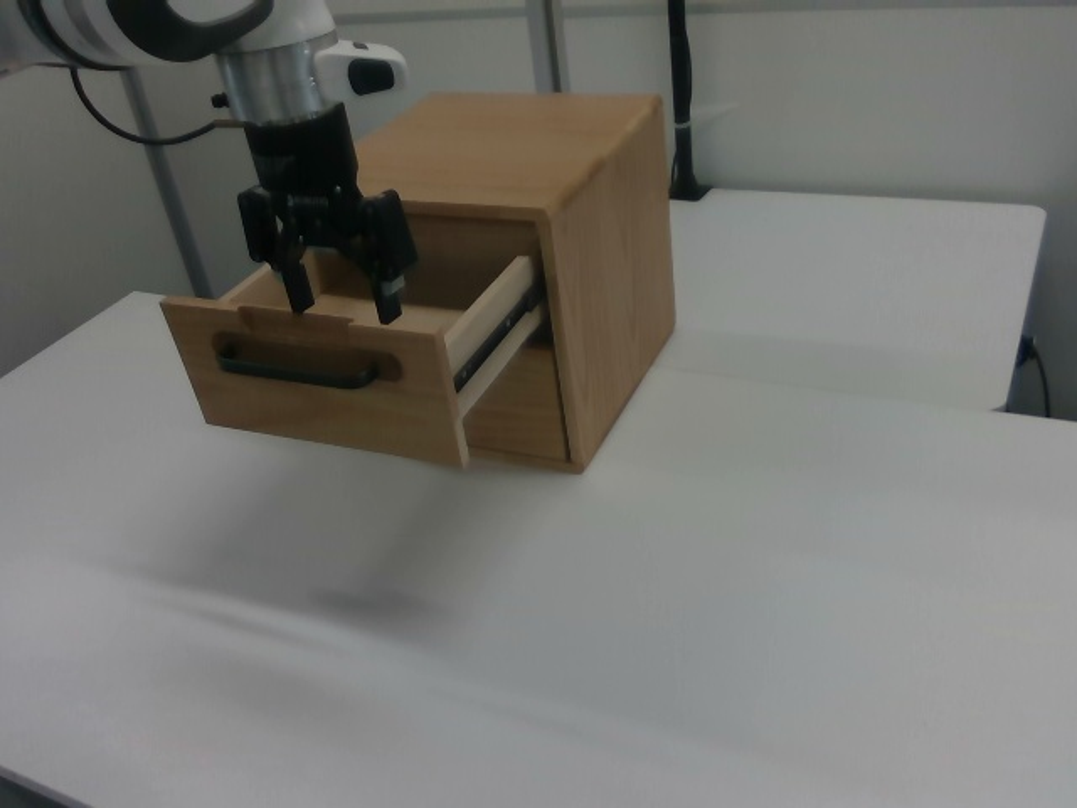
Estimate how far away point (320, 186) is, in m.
0.742
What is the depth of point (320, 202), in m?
0.766
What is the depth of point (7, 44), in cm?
65.4
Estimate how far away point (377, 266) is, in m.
0.774
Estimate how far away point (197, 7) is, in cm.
61.4
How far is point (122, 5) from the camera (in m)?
0.595
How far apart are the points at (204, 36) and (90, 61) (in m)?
0.098
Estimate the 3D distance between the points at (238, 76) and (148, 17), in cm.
10.0
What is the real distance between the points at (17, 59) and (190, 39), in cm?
13.6
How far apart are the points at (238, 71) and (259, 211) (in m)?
0.137
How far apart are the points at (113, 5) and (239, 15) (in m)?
0.077
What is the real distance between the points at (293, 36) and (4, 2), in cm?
17.8
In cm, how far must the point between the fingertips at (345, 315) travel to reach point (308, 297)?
4.4
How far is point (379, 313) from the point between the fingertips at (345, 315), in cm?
4.9
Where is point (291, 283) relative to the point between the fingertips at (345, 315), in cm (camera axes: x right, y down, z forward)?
-4.4, -2.6, 0.2
